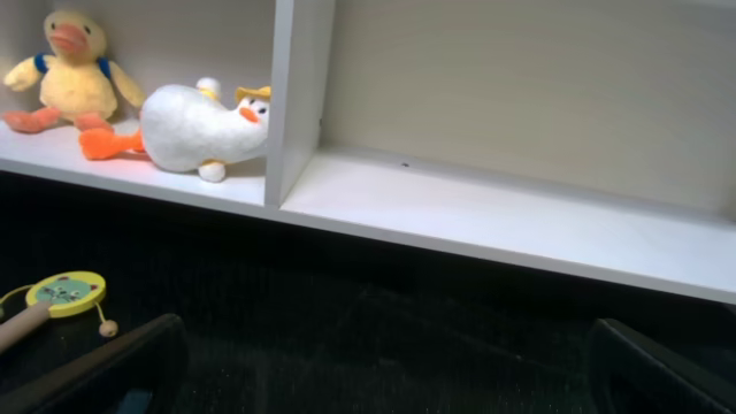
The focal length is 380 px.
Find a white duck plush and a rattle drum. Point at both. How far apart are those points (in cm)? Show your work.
White duck plush: pixel (213, 129), depth ≈ 31.4 cm
Rattle drum: pixel (58, 298), depth ≈ 28.8 cm
Gap in the image plane ≈ 17.4 cm
Depth gap = 31.4 - 28.8 = 2.6 cm
Straight-line distance = sqrt(gap in the image plane^2 + depth gap^2) = sqrt(17.4^2 + 2.6^2) = 17.6 cm
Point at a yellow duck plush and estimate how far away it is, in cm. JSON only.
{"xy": [69, 69], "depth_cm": 37.5}
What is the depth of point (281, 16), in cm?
24.9
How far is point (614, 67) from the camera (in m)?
0.437
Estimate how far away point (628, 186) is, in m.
0.503
